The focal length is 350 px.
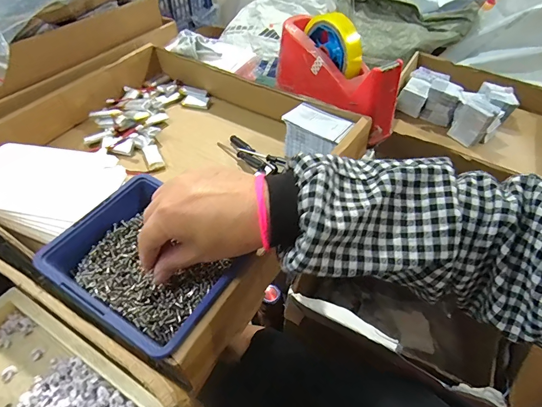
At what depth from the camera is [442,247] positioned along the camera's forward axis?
0.229 metres

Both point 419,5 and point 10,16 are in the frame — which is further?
point 419,5

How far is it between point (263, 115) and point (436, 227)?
0.333 meters

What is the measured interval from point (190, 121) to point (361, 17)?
1008 mm

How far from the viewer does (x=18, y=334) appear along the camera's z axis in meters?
0.291

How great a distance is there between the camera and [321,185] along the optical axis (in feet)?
0.728

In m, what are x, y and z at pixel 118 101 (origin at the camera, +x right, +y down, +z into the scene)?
(-0.222, -0.148, 0.509)

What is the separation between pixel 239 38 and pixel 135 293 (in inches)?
44.61

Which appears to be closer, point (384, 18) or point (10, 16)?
point (10, 16)

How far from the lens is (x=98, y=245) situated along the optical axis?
0.308 meters

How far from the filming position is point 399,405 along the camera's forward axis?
1.423ft

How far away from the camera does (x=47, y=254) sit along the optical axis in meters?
0.280

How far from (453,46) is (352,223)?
1.310 metres

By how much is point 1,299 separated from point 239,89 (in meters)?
0.368

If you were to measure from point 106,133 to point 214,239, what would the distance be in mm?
304

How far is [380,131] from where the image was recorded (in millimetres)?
446

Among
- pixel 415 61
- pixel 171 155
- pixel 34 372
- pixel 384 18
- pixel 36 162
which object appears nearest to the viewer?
pixel 34 372

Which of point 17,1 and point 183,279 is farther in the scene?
point 17,1

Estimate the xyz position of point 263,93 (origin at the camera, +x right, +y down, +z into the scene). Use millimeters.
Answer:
(-10, -153, 486)

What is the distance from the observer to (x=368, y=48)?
1236mm

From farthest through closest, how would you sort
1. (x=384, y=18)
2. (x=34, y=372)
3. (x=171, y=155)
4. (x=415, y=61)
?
(x=384, y=18)
(x=415, y=61)
(x=171, y=155)
(x=34, y=372)

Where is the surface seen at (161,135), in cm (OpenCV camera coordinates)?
(-15.0, -9.3, 47.8)

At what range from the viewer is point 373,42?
1.212 meters
